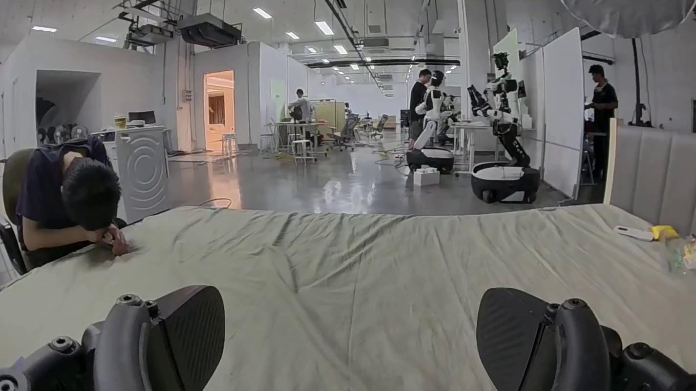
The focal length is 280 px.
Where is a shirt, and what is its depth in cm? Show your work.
Location: (418, 90)
Edges: (413, 120), (420, 82)
Apparent size = √((420 - 413)² + (120 - 82)²) = 39 px
True size ≈ 63.1 cm
Distance = focal length × true size / apparent size = 280 × 63.1 / 39 = 453.0 cm
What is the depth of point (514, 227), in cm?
81.9
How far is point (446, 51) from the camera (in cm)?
698.7
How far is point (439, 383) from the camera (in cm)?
29.4
